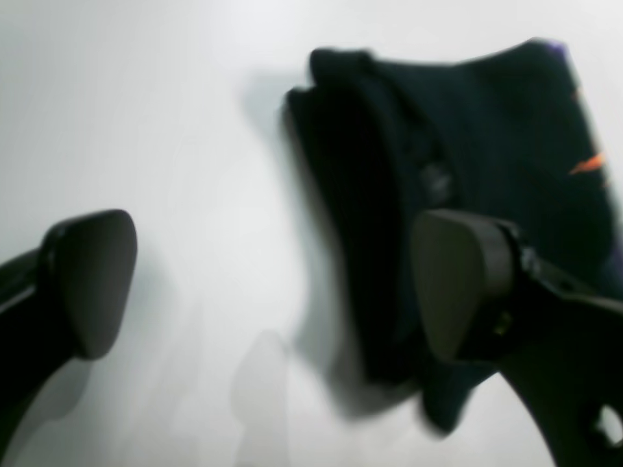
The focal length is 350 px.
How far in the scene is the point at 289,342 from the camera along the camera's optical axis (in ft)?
0.608

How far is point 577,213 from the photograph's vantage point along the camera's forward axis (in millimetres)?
232

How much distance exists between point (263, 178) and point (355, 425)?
0.144 m

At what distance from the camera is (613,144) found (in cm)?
31.6

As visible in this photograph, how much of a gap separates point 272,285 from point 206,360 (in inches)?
2.00

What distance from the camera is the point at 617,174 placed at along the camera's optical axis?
0.306 meters

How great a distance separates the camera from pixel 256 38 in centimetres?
23.1

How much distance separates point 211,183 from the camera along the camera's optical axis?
7.70 inches

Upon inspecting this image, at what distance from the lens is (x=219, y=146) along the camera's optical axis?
20.3cm

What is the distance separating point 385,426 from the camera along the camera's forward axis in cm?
19.3

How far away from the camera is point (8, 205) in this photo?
16.3cm

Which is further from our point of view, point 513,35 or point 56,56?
point 513,35

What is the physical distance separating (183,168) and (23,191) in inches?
3.19

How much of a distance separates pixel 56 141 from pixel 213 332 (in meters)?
0.133

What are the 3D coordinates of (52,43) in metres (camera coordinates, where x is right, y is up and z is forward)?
(-0.149, 0.110, 0.190)

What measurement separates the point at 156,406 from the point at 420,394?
5.47 inches

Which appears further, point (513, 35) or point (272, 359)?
point (513, 35)

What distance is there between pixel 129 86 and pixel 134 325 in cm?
13.6

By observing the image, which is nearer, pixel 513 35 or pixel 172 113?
pixel 172 113

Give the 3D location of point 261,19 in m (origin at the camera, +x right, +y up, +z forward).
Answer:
(-0.034, 0.145, 0.237)

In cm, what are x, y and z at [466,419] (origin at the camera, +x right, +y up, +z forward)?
(9.0, -10.8, 21.2)
